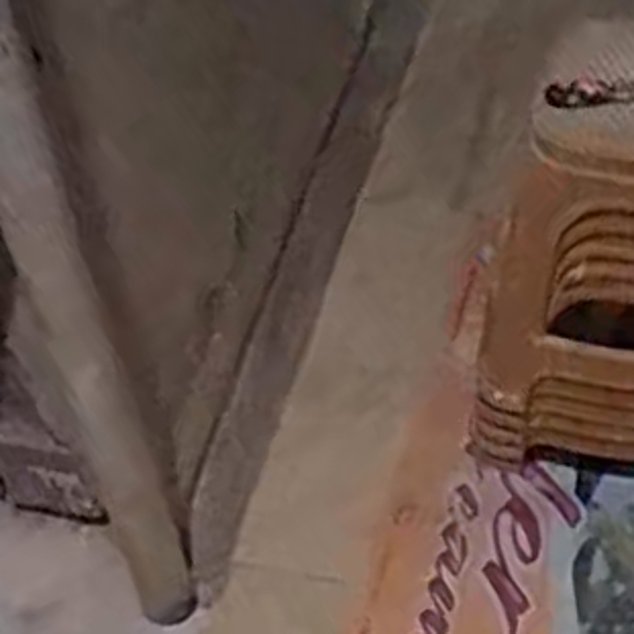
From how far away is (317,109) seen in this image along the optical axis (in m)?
2.047

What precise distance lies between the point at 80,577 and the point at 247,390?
1.301 ft

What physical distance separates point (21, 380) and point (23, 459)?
0.172 m

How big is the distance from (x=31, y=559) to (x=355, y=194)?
93.3 cm

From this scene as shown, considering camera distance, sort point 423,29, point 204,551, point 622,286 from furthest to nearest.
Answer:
point 423,29 > point 204,551 > point 622,286

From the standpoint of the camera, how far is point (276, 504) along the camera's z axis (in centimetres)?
184.1

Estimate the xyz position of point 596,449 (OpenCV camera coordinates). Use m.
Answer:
(0.399, 0.189, 1.676)

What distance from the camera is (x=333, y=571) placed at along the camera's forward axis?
1652 millimetres

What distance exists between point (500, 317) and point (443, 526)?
317 millimetres

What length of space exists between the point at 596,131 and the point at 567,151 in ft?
0.136

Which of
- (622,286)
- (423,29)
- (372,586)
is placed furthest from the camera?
(423,29)

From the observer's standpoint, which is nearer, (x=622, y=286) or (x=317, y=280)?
(x=622, y=286)

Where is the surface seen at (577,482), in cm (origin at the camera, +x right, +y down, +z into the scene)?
(38.2, 24.1, 171.4)

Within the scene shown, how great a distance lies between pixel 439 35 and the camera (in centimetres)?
260.2

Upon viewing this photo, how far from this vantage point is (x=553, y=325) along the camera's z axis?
1.544m

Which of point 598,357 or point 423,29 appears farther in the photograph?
point 423,29

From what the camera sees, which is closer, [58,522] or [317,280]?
[58,522]

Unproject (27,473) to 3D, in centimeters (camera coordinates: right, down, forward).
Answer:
(-38.9, 21.2, 161.3)

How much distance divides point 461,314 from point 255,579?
0.586 metres

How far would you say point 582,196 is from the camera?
1415 mm

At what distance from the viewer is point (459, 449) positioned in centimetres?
171.9

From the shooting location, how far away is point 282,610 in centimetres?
159.9

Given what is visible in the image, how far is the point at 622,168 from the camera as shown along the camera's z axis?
1.398m
